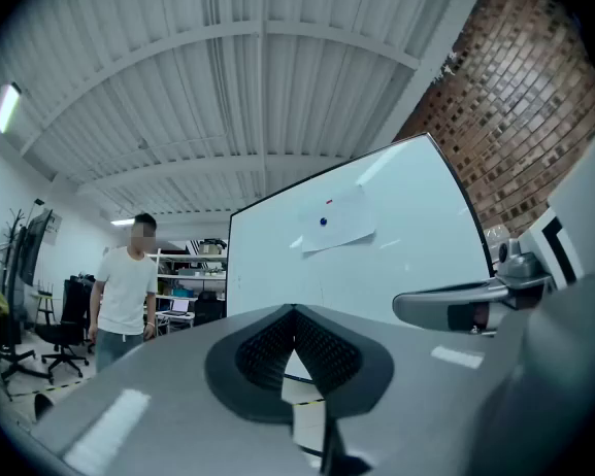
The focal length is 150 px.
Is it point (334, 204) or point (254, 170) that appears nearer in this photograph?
point (334, 204)

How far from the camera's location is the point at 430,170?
421mm

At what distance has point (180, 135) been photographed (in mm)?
1271

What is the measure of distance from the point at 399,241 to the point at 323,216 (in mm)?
292

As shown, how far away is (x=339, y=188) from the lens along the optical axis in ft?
1.973

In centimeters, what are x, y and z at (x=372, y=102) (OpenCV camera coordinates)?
(81.2, -141.3, 121.5)

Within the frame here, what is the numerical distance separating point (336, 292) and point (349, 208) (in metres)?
0.303

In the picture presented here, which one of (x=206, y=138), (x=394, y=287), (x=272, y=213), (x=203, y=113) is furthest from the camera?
(x=206, y=138)

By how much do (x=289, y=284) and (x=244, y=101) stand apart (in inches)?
64.26

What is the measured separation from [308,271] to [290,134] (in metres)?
1.665

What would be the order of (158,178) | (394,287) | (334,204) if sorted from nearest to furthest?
(394,287) → (334,204) → (158,178)

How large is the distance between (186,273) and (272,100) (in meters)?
2.999

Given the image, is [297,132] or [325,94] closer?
[325,94]

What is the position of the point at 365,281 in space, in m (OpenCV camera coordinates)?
(0.217, 0.142, 0.472)

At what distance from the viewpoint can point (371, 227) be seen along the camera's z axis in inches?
19.67

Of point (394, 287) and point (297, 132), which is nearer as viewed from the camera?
point (394, 287)

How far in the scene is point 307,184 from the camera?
0.698 m

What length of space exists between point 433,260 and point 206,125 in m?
2.043

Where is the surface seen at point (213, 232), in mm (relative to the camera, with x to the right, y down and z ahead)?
(-1820, -109, 3138)

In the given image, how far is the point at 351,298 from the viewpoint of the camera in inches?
18.99

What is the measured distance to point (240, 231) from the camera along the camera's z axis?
881 mm

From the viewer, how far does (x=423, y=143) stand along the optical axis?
1.471 ft

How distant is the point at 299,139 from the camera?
1.647 meters
